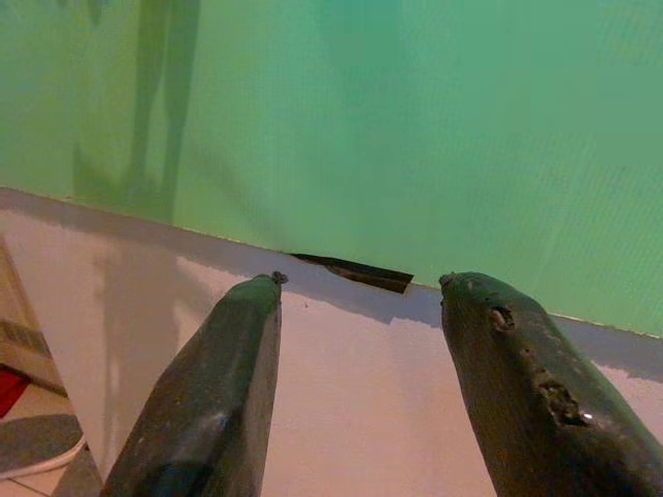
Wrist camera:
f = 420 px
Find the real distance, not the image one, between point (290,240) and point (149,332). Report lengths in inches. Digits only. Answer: 8.4
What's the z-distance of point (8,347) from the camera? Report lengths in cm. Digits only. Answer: 85.5
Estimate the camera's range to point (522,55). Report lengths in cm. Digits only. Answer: 17.4
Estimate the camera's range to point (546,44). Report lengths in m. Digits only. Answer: 0.170
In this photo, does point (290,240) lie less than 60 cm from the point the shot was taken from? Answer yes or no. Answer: Yes.
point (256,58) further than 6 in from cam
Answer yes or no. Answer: Yes.
